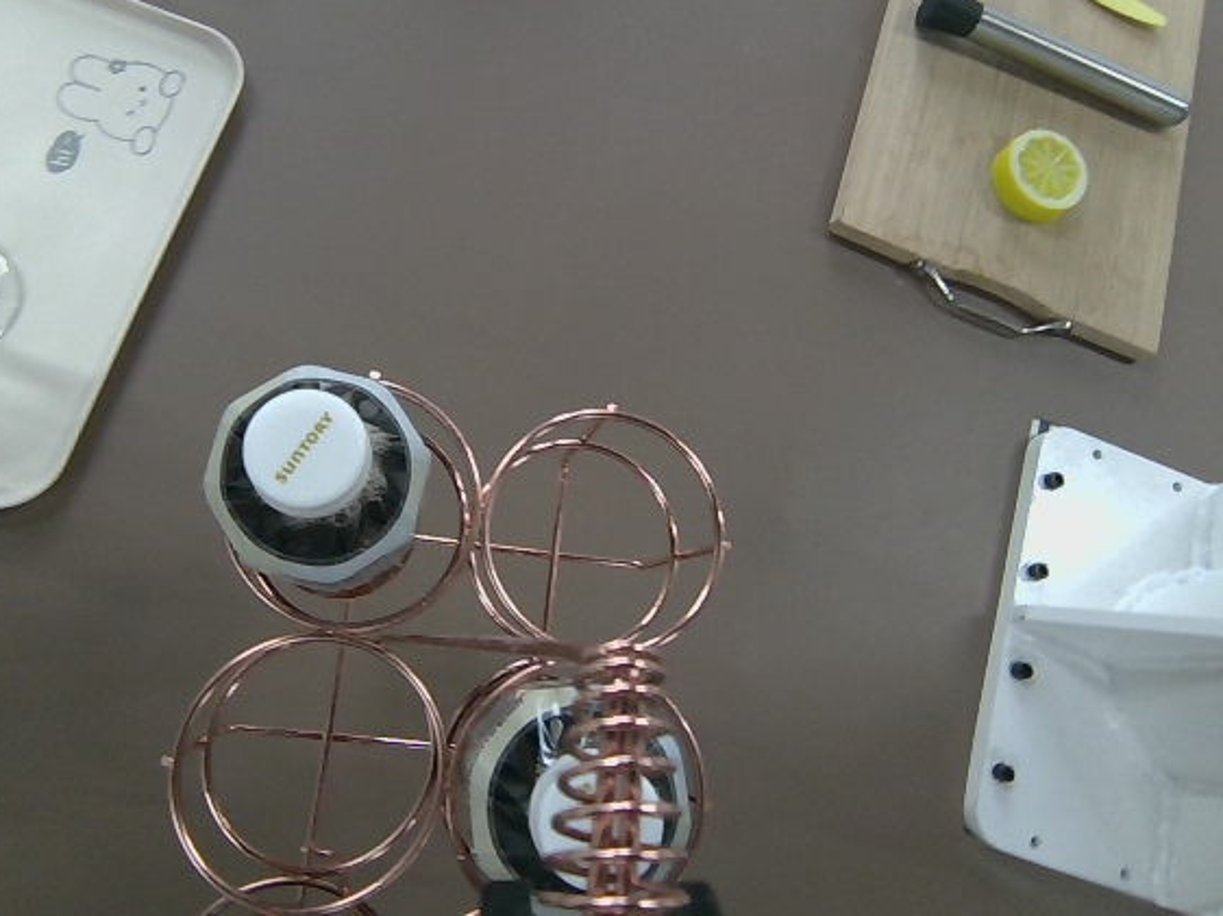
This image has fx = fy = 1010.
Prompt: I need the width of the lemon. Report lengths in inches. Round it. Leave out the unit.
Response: 3

